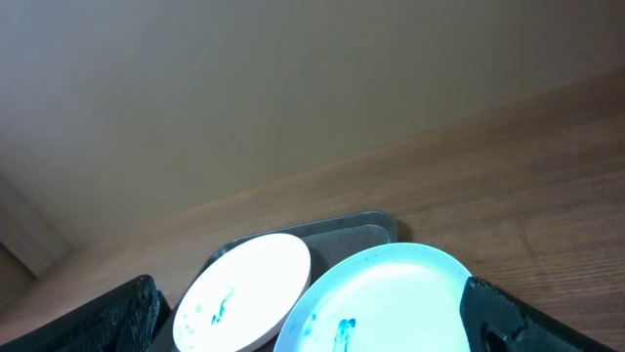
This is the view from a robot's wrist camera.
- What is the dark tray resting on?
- a wooden surface
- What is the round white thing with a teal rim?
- a plate
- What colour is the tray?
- dark grey
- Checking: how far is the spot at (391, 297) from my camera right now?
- 29.1 centimeters
